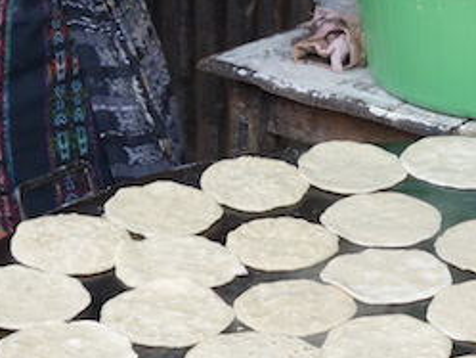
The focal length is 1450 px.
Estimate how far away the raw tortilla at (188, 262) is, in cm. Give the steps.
Edges: (115, 267), (245, 267)
Actual span ~ 16.0 cm
Apparent span = 245 - 115 = 130 px
Distance = focal length * actual span / apparent span = 1450 * 16.0 / 130 = 178.5 cm
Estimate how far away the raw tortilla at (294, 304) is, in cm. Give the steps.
Edges: (232, 308), (356, 308)
Actual span ~ 14.6 cm
Apparent span = 356 - 232 = 124 px
Distance = focal length * actual span / apparent span = 1450 * 14.6 / 124 = 170.7 cm
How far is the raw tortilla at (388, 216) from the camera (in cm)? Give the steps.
Edges: (320, 219), (442, 219)
Actual span ~ 16.3 cm
Apparent span = 442 - 320 = 122 px
Distance = focal length * actual span / apparent span = 1450 * 16.3 / 122 = 193.7 cm
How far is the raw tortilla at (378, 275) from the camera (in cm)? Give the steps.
Edges: (320, 279), (451, 276)
Actual span ~ 16.1 cm
Apparent span = sqrt((451 - 320)**2 + (279 - 276)**2) = 131 px
Distance = focal length * actual span / apparent span = 1450 * 16.1 / 131 = 178.2 cm
